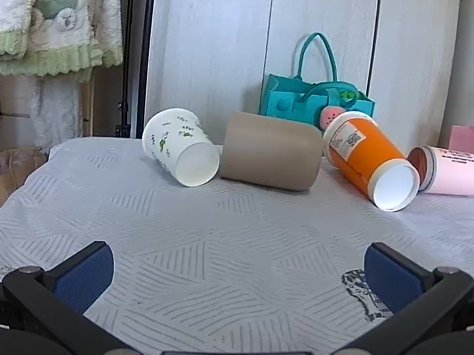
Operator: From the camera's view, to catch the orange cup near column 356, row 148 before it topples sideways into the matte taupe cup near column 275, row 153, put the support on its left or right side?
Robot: left
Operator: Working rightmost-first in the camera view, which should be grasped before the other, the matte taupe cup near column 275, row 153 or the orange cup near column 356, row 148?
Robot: the orange cup
